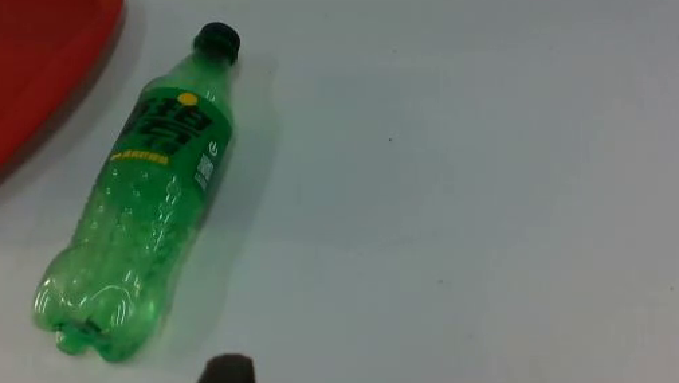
object width the cap at (216,38)	0.027 metres
object width the bottle	0.061 metres
dist the bottle at (106,290) to the cap at (216,38)	0.208 metres
farther from camera (the cap at (216,38) vs the bottle)	the cap
